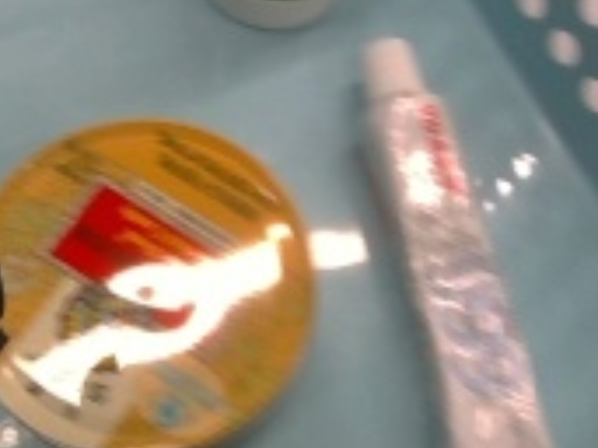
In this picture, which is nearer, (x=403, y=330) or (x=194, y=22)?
(x=403, y=330)

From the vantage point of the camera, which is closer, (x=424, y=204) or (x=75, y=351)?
(x=75, y=351)

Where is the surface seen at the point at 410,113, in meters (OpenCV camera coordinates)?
(0.026, -0.025, 0.173)

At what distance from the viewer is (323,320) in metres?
0.17

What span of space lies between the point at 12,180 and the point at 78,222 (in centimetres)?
1.6

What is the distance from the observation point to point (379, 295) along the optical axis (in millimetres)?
179

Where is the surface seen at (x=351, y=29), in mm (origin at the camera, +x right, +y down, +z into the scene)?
(14, -52, 204)

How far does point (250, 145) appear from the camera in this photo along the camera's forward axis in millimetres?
188

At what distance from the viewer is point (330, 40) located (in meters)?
0.20

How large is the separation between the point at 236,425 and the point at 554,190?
10.4 centimetres

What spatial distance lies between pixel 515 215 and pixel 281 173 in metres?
0.06

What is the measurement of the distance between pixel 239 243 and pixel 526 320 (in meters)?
0.07

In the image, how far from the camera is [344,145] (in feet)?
0.63

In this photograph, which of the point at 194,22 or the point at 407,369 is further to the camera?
the point at 194,22

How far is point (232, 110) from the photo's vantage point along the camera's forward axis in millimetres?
191

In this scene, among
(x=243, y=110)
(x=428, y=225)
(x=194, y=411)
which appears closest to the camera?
(x=194, y=411)

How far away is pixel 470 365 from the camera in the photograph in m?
0.16

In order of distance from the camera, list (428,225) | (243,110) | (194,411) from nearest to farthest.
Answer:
(194,411) < (428,225) < (243,110)

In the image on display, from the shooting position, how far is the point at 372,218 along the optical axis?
7.29 inches

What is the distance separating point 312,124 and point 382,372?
0.06 metres

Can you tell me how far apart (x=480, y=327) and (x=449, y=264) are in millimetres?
15

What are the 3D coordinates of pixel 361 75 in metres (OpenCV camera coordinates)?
(0.017, -0.039, 0.199)

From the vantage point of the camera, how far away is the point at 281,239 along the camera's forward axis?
15.5 cm
